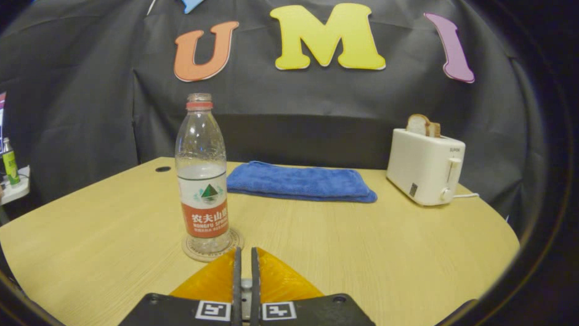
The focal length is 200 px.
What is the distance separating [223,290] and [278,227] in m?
0.260

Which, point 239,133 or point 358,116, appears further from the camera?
point 239,133

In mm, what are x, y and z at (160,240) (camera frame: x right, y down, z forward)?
(-200, 141, 254)

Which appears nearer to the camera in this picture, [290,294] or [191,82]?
[290,294]

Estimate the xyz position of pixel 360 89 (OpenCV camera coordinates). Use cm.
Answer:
(23.4, -26.1, 58.4)

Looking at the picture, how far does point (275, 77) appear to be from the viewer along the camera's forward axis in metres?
0.636

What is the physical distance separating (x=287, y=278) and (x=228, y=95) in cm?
71.3

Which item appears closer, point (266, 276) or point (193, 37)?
point (266, 276)

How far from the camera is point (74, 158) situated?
534 mm

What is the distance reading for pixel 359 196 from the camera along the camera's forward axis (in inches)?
17.42

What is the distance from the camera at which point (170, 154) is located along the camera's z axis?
806 millimetres

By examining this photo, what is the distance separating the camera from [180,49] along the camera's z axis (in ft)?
2.088

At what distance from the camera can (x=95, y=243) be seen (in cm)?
19.7

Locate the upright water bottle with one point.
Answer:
[202, 173]

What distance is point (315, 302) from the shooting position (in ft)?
0.225

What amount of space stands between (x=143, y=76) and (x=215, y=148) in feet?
2.741

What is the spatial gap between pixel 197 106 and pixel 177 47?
0.743 m

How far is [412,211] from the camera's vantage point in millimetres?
387
